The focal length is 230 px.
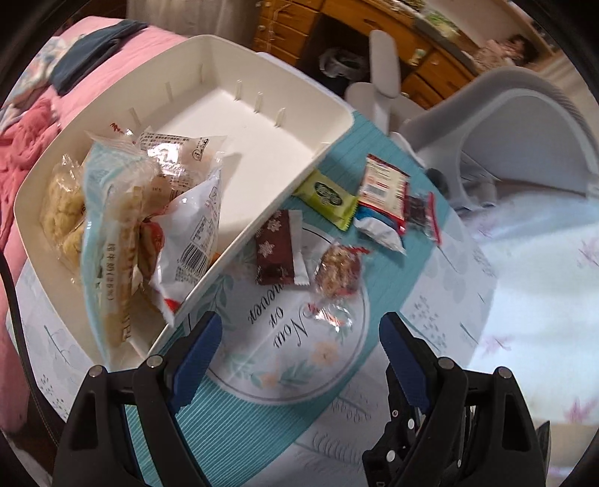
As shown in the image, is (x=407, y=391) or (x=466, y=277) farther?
(x=466, y=277)

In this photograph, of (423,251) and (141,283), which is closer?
(141,283)

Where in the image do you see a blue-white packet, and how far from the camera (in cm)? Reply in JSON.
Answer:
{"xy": [380, 229], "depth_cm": 24.3}

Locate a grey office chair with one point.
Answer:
[516, 127]

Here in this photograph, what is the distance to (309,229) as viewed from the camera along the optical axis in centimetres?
25.5

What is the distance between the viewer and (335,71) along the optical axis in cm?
97.6

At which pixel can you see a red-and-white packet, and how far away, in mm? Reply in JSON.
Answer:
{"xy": [383, 187], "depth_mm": 270}

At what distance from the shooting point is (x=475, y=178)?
0.390 m

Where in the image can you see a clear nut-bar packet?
(337, 272)

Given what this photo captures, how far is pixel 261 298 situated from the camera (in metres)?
0.229

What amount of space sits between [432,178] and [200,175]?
1.485 feet

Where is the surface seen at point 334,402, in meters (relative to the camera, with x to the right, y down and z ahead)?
(0.042, 0.173, 0.228)

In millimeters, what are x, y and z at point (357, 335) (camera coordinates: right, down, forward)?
(68, 93, 248)

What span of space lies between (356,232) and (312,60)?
1.227 meters

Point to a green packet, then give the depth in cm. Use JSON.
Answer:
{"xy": [325, 197], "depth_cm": 25.0}

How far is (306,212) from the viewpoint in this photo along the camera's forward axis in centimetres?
25.7

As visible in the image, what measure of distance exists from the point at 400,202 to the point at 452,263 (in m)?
0.144

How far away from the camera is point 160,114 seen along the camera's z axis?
23.0cm

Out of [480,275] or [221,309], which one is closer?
[221,309]

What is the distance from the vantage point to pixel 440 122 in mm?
295

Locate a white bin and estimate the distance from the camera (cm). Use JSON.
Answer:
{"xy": [262, 124], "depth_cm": 26.2}

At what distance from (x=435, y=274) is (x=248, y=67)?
0.373m

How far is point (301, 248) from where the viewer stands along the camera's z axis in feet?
0.815
